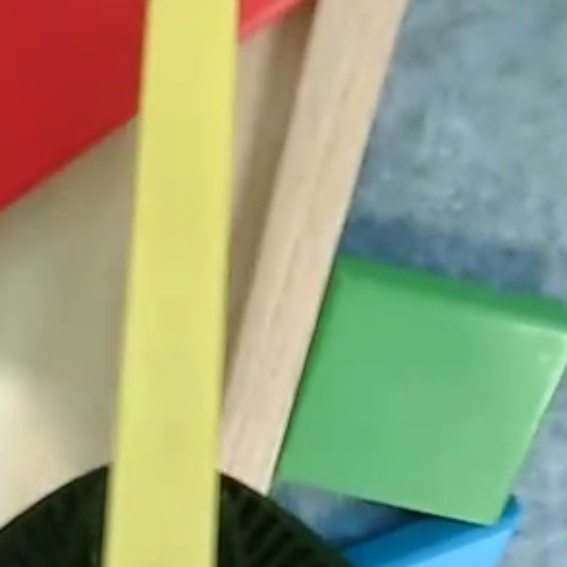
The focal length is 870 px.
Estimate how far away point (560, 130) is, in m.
0.116
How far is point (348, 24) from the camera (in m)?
0.103
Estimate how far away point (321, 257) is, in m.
0.116
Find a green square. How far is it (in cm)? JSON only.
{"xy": [431, 373], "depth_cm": 12.2}
